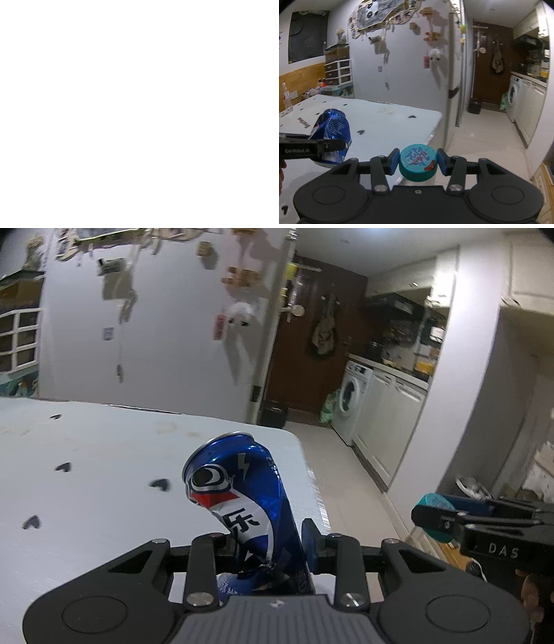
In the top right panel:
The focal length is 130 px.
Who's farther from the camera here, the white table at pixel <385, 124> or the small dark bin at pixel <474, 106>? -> I'd go with the small dark bin.
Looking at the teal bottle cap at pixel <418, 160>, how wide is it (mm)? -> Roughly 37 mm.
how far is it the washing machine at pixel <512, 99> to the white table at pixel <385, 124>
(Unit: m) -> About 2.474 m.
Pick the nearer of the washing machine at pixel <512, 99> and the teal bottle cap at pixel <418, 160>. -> The teal bottle cap is in front.
